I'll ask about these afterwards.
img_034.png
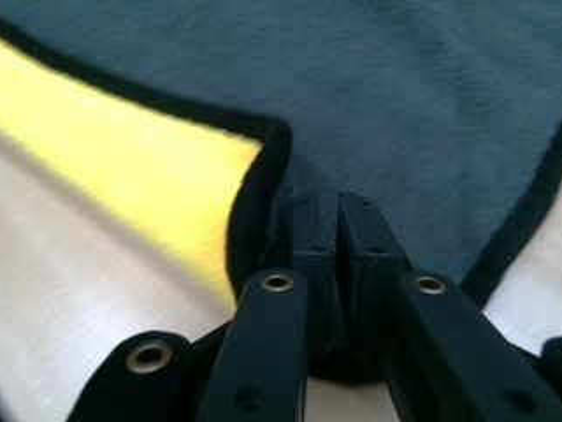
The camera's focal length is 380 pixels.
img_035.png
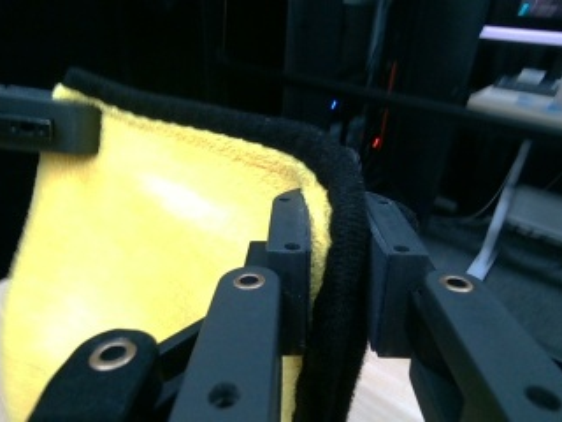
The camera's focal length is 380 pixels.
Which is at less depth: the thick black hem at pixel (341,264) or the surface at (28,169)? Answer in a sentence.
Checking the thick black hem at pixel (341,264) against the surface at (28,169), the one with less depth is the thick black hem at pixel (341,264).
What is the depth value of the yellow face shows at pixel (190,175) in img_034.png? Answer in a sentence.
Looking through the camera, the yellow face shows at pixel (190,175) in img_034.png is about 6.0 in away.
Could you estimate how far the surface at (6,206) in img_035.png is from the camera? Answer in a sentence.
The surface at (6,206) in img_035.png is at a depth of 45.0 in.
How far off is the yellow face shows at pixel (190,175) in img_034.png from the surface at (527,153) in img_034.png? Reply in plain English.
Straight-line distance, the surface at (527,153) in img_034.png to the yellow face shows at pixel (190,175) in img_034.png: 5.2 in.
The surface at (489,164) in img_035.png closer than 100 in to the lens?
yep
